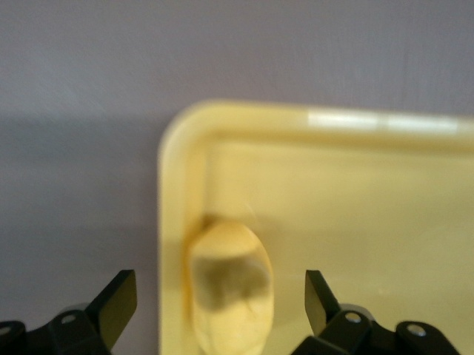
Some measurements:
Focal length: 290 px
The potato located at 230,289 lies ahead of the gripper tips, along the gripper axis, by 0.012 m.
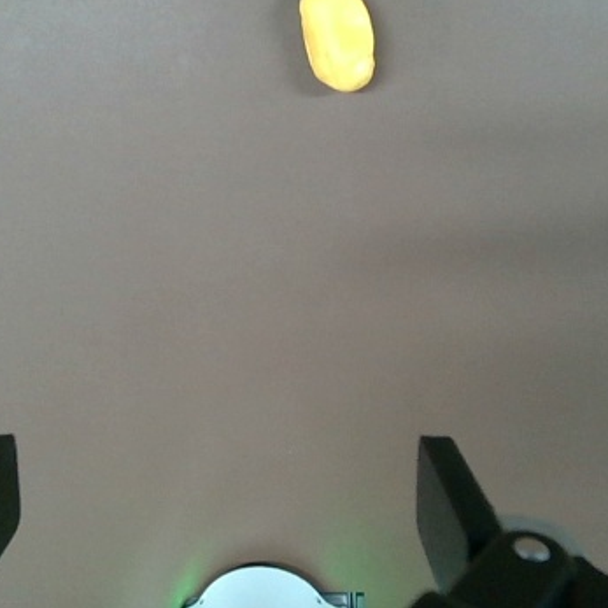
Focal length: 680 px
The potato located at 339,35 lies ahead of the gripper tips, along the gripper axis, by 0.388 m.
